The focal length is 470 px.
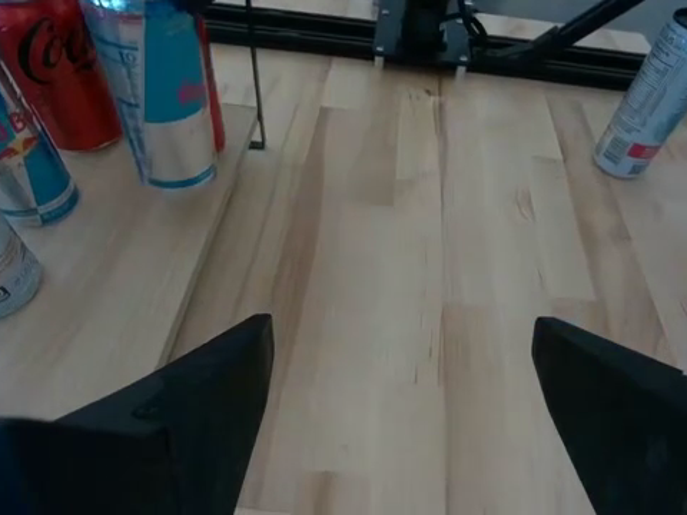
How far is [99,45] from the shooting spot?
0.27 metres

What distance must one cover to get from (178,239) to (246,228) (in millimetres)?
78

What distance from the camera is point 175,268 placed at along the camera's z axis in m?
0.33

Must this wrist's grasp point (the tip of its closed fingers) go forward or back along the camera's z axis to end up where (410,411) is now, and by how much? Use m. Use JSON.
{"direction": "forward", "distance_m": 0.208}

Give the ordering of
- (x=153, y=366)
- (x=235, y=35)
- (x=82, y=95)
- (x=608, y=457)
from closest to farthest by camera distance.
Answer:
(x=608, y=457) → (x=153, y=366) → (x=82, y=95) → (x=235, y=35)

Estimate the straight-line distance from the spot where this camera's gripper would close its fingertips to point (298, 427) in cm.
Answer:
22.5

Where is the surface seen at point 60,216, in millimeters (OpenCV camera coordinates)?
(-207, -30, 354)

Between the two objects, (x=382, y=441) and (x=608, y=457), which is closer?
(x=608, y=457)

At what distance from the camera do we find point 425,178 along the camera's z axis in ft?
1.54

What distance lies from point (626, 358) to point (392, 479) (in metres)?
0.24

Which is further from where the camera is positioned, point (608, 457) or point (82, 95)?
point (82, 95)

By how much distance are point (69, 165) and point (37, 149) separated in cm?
7.5

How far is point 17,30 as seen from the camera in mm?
320

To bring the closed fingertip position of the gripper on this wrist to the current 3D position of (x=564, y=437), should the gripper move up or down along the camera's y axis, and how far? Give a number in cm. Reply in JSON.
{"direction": "down", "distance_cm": 1.7}

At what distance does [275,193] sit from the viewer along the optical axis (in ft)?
1.47

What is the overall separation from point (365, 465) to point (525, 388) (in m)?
0.13

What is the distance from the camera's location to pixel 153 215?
0.36m

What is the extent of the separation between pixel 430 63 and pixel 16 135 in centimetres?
46.6

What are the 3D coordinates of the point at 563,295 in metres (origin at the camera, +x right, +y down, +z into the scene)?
(0.188, 0.032, 0.382)

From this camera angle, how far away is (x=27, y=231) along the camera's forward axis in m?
0.35

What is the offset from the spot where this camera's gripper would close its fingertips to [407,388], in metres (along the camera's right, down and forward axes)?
(0.028, 0.073, 0.219)

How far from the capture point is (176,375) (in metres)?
0.07

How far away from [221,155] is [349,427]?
25.4 centimetres

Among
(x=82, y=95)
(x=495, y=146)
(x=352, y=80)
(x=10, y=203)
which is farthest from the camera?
(x=352, y=80)

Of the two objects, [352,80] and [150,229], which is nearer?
[150,229]

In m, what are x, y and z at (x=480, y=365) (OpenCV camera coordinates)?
(0.103, 0.081, 0.339)

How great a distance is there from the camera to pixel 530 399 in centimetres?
32.3
